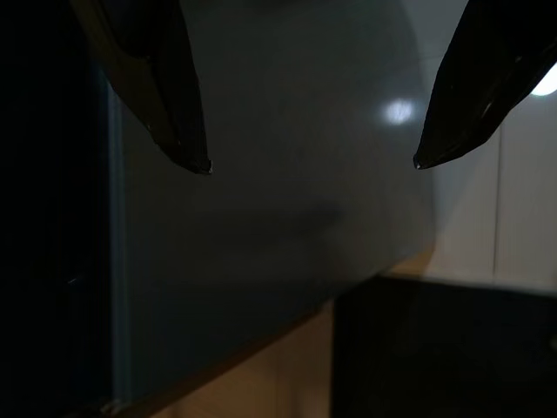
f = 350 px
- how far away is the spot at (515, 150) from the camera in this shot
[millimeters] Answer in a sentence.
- The distance between the lens and the spot at (515, 150) is 693 mm.
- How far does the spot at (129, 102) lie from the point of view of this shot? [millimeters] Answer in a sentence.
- The distance from the camera to the spot at (129, 102) is 73 mm.
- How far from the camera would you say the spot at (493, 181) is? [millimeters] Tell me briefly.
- The depth of the spot at (493, 181) is 720 mm.
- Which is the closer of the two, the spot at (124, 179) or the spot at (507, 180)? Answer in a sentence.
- In this photo, of the spot at (124, 179) and the spot at (507, 180), the one closer to the camera is the spot at (124, 179).
